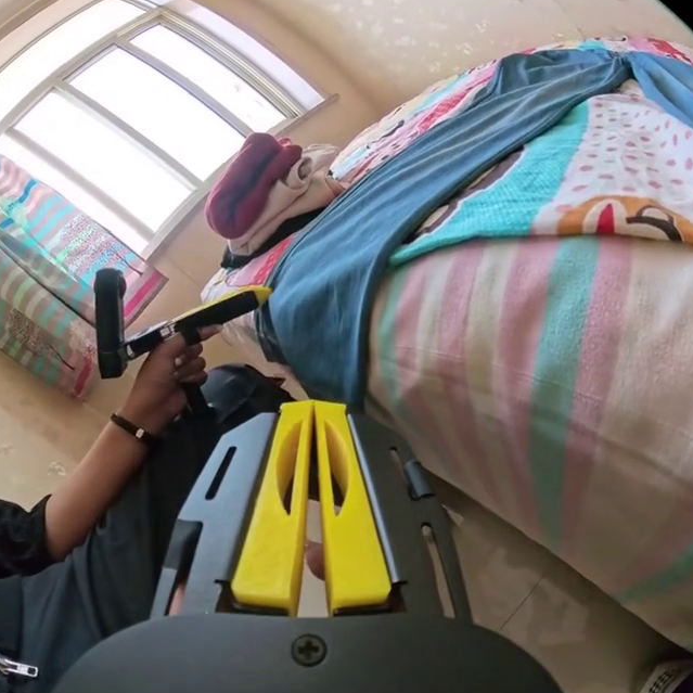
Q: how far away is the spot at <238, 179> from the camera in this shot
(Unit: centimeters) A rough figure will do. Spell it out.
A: fifty-nine centimetres
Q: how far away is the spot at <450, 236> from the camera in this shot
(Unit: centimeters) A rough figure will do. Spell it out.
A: nineteen centimetres
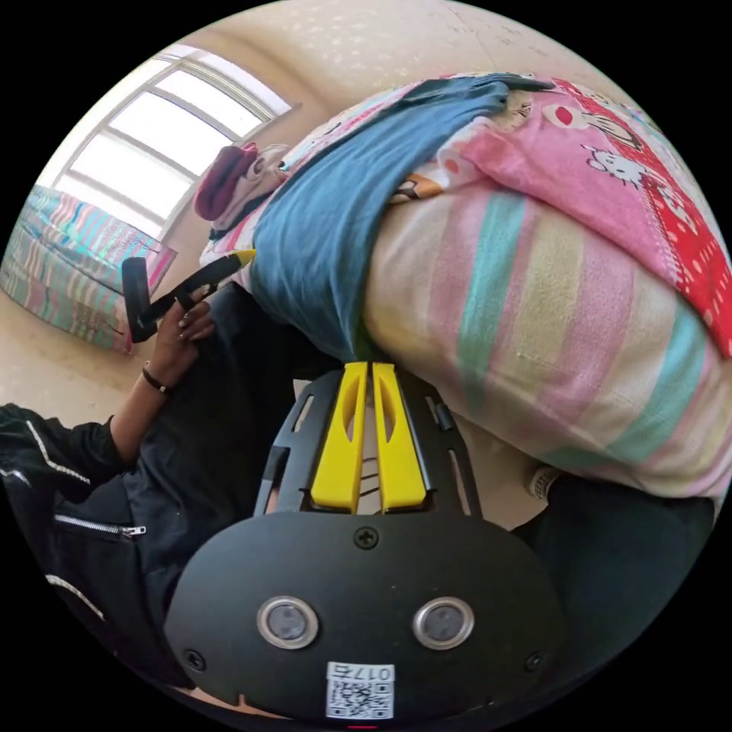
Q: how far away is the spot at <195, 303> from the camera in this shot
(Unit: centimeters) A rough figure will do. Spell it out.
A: twenty-six centimetres
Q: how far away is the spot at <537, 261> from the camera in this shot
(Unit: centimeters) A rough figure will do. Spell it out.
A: eight centimetres
